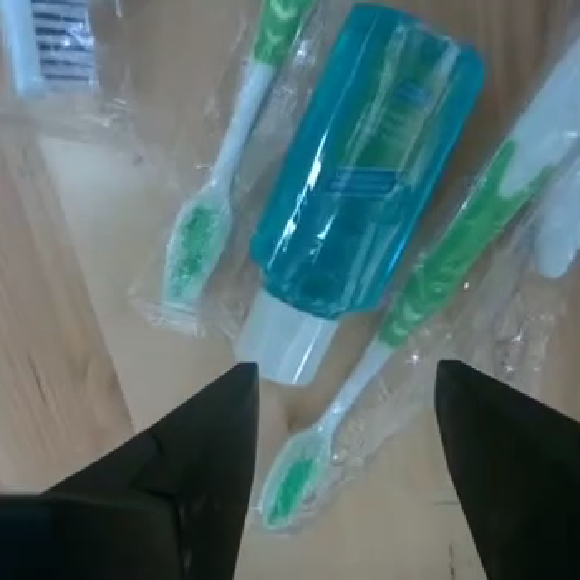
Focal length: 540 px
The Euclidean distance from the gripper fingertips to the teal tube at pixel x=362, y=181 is 0.049 m.
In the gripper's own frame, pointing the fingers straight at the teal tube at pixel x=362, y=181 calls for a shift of 0.003 m to the right and 0.035 m up.
